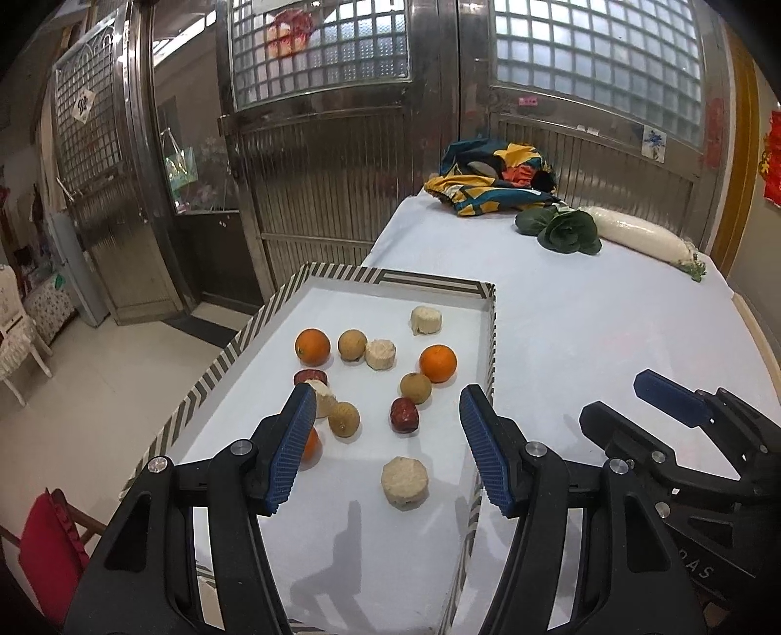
<question>closer to camera: the orange near <438, 360> or the white radish?</question>
<answer>the orange</answer>
<question>closer to camera: the green vegetable near <565, 232> or the colourful cloth near <497, 164>?</question>
<answer>the green vegetable</answer>
<question>How much jaw opening does the orange near <438, 360> require? In mm, please. No need to be exact.</question>
<answer>31 millimetres</answer>
